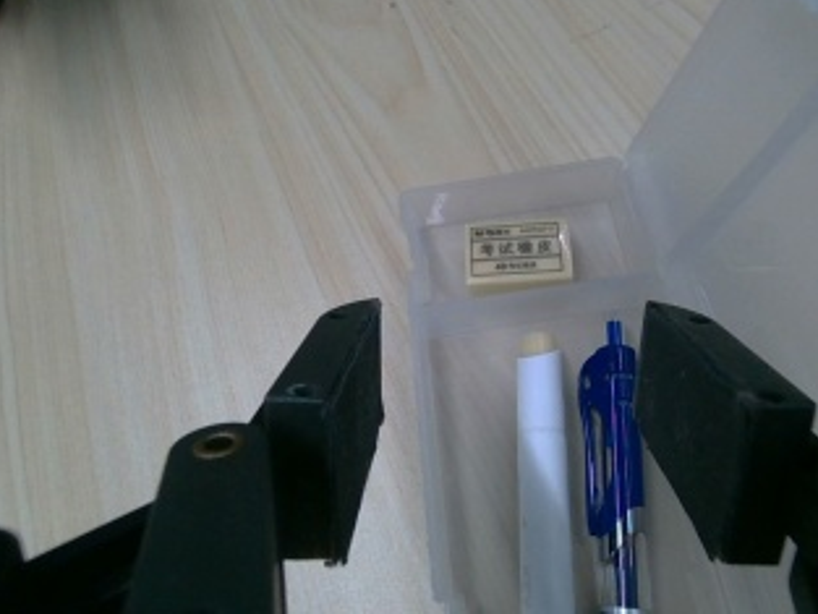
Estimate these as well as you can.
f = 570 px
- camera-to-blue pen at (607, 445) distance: 6 inches
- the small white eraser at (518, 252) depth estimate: 7 inches
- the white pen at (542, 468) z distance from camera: 6 inches
